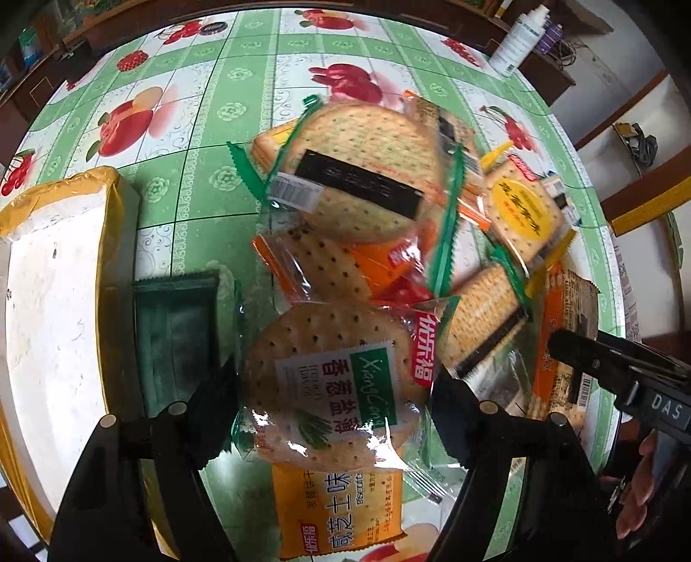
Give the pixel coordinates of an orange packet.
(x=340, y=506)
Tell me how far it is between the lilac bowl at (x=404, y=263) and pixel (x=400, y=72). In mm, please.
Can't see any lilac bowl.
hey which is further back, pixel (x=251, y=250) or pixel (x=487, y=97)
Pixel (x=487, y=97).
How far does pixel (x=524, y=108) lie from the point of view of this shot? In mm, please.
243 millimeters.
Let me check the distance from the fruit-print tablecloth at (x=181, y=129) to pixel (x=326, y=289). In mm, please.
162 millimeters.
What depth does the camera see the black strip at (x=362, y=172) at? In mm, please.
108 millimeters.
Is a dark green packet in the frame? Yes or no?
Yes.
